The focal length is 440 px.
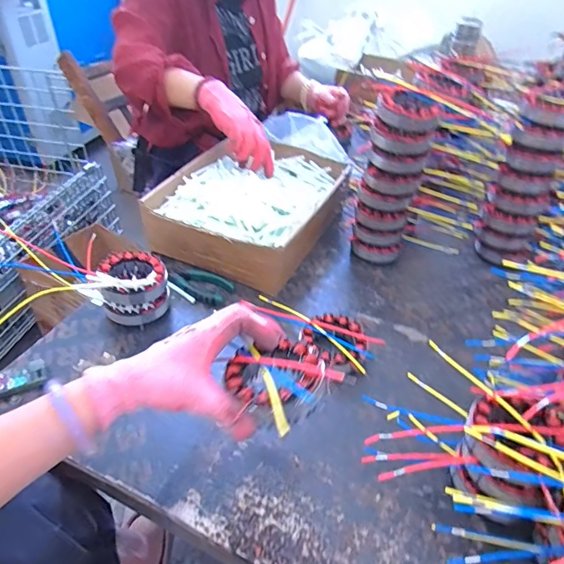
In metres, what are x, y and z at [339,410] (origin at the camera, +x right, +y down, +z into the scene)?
(0.068, 0.153, 0.512)

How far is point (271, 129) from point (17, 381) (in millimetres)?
609

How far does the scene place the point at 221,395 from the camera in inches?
14.07

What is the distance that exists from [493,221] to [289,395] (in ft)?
1.749

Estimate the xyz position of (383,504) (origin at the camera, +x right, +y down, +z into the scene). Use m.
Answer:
(0.102, 0.224, 0.431)

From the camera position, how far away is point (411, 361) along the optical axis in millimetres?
576

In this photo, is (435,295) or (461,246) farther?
(461,246)

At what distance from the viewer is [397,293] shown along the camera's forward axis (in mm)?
681

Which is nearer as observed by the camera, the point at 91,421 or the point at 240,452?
the point at 91,421

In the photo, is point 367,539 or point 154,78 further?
point 154,78

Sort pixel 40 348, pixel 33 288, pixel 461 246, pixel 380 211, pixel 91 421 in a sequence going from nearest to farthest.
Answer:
pixel 91 421
pixel 40 348
pixel 380 211
pixel 461 246
pixel 33 288

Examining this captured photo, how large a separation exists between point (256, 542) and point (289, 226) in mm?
432

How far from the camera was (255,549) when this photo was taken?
1.296 ft

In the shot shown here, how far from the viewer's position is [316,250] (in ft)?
2.467

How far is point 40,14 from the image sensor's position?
1.671 m

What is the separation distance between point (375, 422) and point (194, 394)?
240 mm

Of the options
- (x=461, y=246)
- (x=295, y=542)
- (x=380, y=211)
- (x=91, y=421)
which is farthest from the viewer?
(x=461, y=246)

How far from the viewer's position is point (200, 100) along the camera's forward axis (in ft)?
2.486

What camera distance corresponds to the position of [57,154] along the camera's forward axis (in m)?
1.484

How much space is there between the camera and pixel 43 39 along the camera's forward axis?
1729 mm

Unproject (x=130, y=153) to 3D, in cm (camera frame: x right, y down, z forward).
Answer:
(-39.0, -33.0, 115.9)

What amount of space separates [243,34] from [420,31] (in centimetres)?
115.1

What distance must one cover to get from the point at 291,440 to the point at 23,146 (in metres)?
1.390
